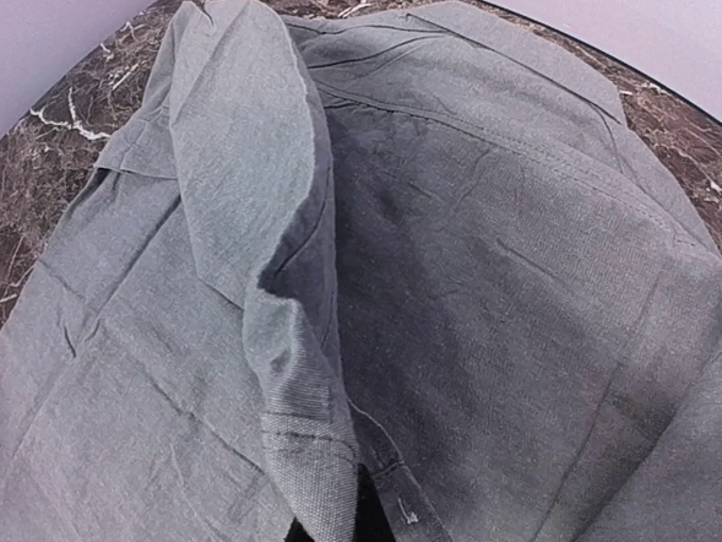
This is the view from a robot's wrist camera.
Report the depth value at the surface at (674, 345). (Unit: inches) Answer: roughly 6.8 inches
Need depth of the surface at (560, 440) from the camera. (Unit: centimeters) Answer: roughly 16.5 centimeters
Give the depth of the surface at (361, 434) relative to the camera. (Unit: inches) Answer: roughly 7.0 inches
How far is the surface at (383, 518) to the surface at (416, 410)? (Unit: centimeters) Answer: roughly 11.5 centimeters
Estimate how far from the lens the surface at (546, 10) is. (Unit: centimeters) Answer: roughly 30.2 centimeters
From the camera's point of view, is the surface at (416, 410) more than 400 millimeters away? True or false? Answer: false
